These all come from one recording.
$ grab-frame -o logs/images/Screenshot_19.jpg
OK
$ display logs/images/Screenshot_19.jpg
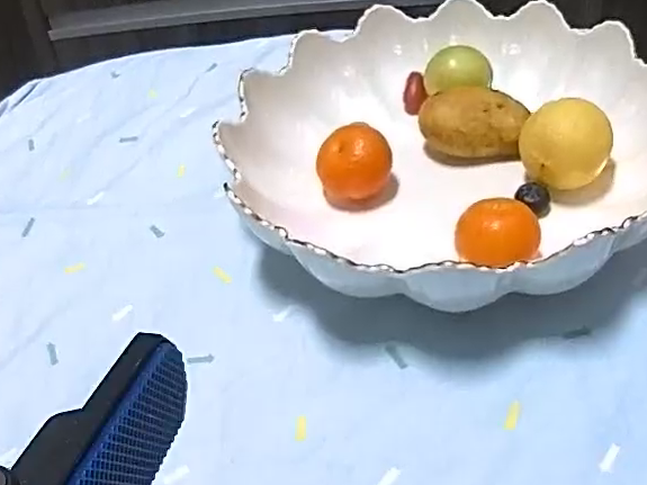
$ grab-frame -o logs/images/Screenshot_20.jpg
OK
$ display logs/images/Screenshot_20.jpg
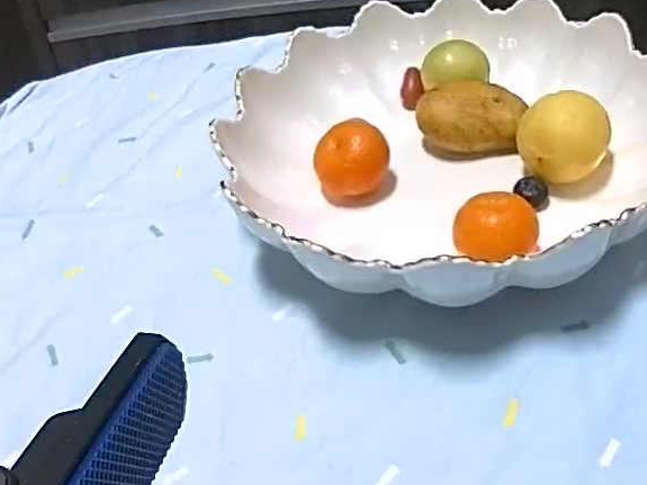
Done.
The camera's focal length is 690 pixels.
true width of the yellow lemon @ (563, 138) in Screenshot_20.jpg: 5.7 cm.
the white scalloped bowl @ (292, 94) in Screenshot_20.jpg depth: 46.9 cm.
